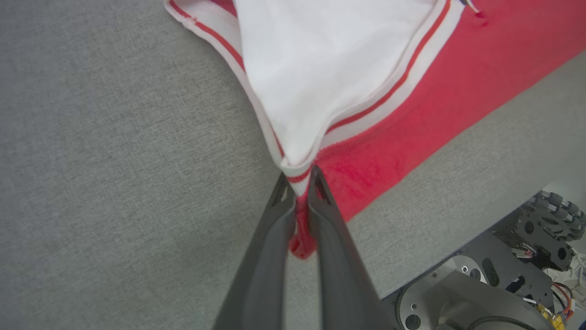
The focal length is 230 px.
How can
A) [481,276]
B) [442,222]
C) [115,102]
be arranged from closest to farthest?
[115,102] → [442,222] → [481,276]

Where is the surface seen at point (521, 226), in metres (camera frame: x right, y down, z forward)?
(0.411, 0.124, 0.381)

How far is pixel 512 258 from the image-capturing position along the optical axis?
0.403 metres

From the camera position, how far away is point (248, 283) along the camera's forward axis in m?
0.056

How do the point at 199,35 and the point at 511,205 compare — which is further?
the point at 511,205

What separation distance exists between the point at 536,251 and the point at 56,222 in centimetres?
66.3

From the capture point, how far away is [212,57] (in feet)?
0.469

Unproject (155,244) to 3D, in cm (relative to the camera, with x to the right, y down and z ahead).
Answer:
(-8.6, 5.4, 13.7)

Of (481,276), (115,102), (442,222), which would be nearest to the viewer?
(115,102)

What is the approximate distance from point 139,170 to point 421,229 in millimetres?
203

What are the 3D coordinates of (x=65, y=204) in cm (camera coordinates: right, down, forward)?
(-13.8, 2.9, 12.9)

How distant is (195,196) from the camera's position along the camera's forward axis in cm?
14.0

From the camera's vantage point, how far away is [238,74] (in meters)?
0.137

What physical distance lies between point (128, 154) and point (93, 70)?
5.7cm

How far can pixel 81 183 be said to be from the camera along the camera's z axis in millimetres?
130

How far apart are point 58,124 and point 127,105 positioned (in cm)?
4.3

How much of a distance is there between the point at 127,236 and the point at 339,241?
0.445 ft

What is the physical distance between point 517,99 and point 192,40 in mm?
262

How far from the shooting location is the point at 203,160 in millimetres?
141

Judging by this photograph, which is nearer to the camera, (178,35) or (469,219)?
(178,35)

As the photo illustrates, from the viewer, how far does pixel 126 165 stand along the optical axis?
5.28 inches

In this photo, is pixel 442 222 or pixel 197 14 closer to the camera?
pixel 197 14

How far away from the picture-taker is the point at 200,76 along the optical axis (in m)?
0.141
